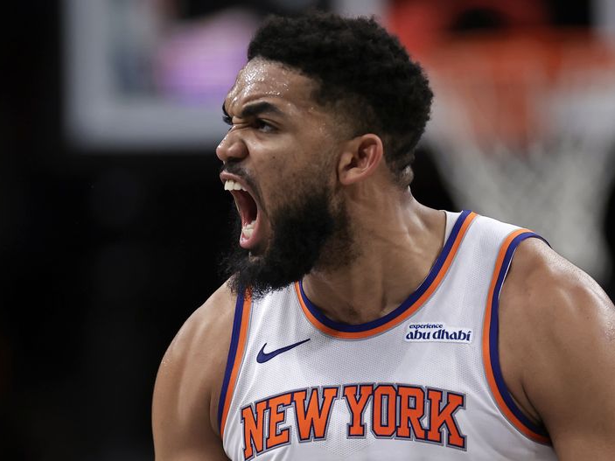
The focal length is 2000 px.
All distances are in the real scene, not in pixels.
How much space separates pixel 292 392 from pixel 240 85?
2.82 ft

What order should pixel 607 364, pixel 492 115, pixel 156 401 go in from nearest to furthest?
pixel 607 364 → pixel 156 401 → pixel 492 115

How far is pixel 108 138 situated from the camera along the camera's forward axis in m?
14.4

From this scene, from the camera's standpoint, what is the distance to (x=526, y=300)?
514cm

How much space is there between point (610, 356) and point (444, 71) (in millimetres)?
8971

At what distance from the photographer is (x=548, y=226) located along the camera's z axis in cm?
1319

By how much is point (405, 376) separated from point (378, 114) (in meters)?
0.75

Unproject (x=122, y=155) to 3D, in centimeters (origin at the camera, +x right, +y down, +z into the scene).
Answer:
(-133, -54, 1446)

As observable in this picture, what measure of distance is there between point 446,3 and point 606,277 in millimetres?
3162

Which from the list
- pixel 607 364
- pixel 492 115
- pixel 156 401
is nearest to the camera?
pixel 607 364

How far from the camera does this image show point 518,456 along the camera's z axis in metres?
5.07

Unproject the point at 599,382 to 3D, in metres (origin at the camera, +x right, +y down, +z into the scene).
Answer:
(0.70, 0.36, 4.80)

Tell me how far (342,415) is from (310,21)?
1132 mm

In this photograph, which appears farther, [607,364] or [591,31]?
[591,31]

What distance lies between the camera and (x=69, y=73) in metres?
14.3

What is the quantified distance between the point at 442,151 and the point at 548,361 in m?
9.12

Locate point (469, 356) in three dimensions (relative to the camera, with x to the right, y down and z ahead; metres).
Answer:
(0.42, 0.32, 5.16)

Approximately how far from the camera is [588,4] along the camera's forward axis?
46.3ft

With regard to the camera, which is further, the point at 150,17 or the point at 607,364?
the point at 150,17

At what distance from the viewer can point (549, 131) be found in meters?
13.7

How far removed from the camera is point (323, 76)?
541cm

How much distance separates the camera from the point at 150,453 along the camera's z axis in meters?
16.2
